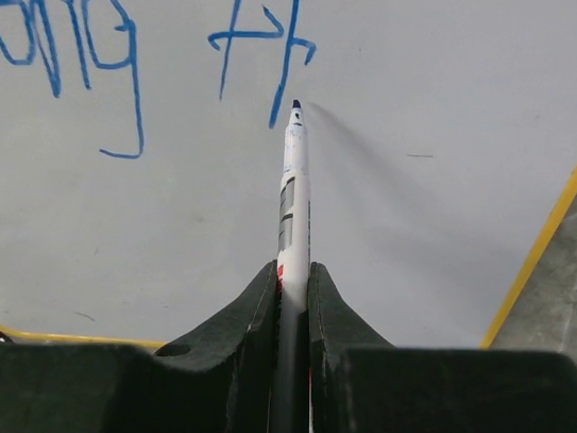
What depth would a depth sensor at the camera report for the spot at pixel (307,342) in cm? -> 10.8cm
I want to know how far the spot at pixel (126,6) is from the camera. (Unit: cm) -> 15.8cm
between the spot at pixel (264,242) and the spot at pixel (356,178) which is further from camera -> the spot at pixel (264,242)
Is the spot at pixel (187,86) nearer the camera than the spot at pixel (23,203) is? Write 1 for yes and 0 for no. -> 1
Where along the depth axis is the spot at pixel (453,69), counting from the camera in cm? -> 15.3cm
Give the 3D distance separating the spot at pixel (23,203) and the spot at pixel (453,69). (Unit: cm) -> 21.7cm
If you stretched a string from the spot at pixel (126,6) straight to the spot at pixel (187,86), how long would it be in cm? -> 3.5cm
